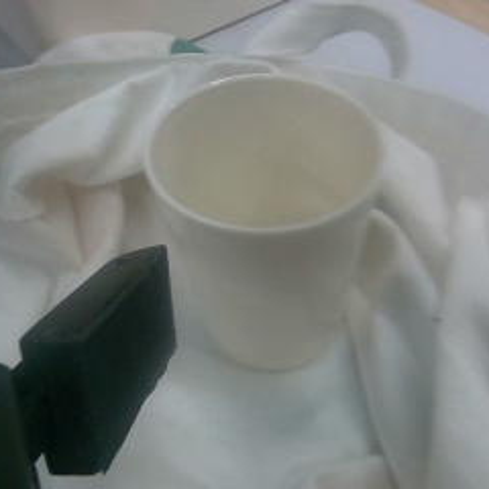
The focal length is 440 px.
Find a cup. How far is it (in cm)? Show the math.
Position in the image: (263, 157)
Edges: (235, 79), (332, 340)
Size in pixels = √((332 - 235)² + (340 - 79)²) = 278 px
Physical size ≈ 11.1 cm
Distance = focal length · physical size / size in pixels = 440 · 11.1 / 278 = 17.6 cm
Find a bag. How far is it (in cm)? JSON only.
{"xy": [17, 202], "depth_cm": 17.3}
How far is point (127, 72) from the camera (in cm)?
19.8
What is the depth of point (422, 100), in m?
0.20
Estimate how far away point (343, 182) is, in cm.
16.9
